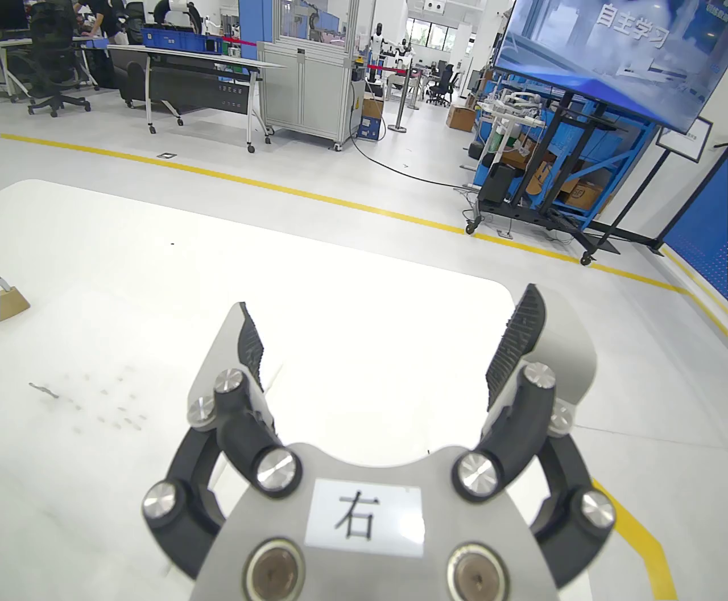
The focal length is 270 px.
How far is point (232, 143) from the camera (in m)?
2.635
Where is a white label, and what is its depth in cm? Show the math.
Pixel: (350, 516)
Endpoints: (309, 512), (424, 523)
Apparent size = √((424 − 309)² + (523 − 512)²) = 116 px
True size ≈ 2.1 cm
Distance from the camera = focal length × true size ÷ apparent size = 270 × 2.1 ÷ 116 = 4.9 cm
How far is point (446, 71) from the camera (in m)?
5.539
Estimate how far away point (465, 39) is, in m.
5.256
